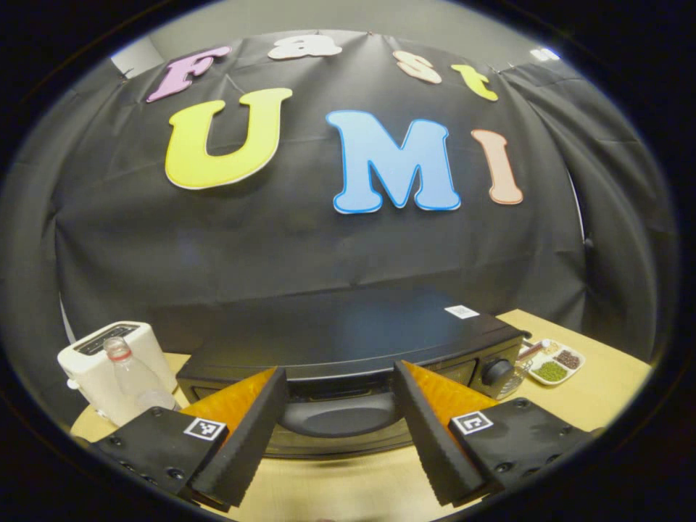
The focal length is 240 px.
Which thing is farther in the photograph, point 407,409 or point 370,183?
point 370,183

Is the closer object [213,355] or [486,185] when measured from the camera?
[213,355]

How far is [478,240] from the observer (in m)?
0.614

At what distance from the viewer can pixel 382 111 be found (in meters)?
0.531

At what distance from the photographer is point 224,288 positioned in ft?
1.583

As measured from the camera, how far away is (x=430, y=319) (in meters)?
0.253

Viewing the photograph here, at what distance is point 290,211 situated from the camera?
50.4cm

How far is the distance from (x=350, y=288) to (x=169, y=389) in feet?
1.642

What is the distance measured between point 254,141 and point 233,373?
544 mm

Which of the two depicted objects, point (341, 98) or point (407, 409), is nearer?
point (407, 409)

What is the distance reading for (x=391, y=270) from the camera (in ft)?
1.861

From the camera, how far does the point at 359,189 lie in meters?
0.534

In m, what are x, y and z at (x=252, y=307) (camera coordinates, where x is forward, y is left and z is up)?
(0.332, 0.147, -0.081)

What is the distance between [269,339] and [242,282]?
0.316 metres

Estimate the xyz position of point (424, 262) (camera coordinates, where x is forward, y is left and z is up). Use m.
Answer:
(0.582, -0.200, -0.003)

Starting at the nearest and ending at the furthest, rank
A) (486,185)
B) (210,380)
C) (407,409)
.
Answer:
(407,409) → (210,380) → (486,185)

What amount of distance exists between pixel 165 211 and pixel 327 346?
519 mm

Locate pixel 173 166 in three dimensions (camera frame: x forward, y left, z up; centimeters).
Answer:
(40.6, 42.4, 27.2)

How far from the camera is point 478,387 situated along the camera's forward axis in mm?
190

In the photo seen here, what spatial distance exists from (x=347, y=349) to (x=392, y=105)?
2.361 feet

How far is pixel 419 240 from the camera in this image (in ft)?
1.885

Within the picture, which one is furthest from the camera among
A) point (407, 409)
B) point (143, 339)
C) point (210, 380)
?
point (143, 339)

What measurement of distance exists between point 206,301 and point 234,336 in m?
0.323
